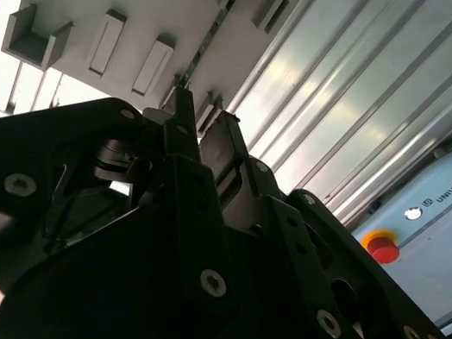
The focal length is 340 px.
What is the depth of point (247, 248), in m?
0.088
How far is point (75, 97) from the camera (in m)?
0.345
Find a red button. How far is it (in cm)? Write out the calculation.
Position in the image: (384, 250)
Edge pixels: (373, 239), (394, 260)
Size in pixels = sqrt((394 - 373)^2 + (260 - 239)^2) = 30 px
Real size: about 3.0 cm
Depth = focal length * real size / size in pixels = 340 * 3.0 / 30 = 34.0 cm
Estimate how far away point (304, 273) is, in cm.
7.7
